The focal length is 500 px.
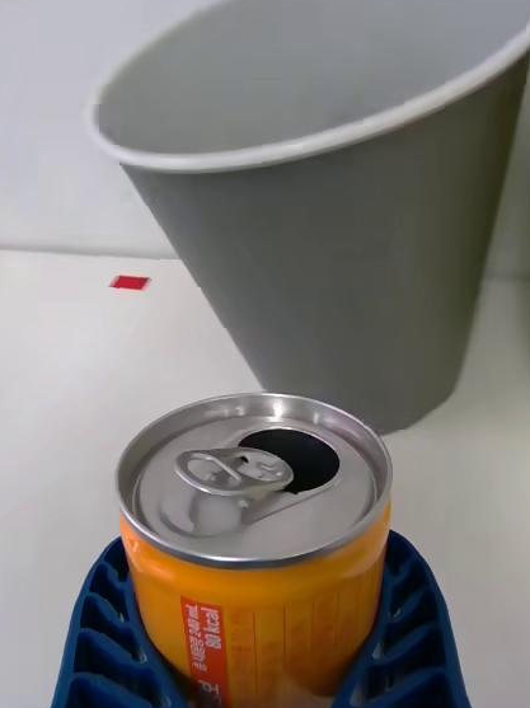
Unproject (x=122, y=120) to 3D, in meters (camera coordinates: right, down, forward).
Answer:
(-0.069, -0.113, 0.243)

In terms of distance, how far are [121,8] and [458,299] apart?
30.2 centimetres

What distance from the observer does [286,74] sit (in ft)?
1.004

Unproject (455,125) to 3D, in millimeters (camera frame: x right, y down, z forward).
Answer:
(64, -77, 171)

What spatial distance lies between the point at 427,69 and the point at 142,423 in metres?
0.307

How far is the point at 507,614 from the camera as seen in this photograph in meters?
0.254

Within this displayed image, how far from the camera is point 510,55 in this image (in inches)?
6.54

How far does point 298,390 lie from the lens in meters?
0.300

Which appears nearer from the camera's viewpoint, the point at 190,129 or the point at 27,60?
the point at 190,129

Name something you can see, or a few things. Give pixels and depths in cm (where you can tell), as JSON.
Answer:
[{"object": "gray bin", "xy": [338, 204], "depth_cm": 18.1}, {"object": "orange-yellow can", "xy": [253, 559]}]

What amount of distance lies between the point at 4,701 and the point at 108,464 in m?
0.159

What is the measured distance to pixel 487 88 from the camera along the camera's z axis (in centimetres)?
16.9

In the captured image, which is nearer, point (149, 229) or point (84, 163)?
point (84, 163)

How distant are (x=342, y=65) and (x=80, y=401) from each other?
325 mm

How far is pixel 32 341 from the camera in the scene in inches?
19.95

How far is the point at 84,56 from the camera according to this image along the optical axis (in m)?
0.384

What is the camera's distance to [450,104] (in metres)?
0.162

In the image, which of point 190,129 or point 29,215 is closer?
point 190,129
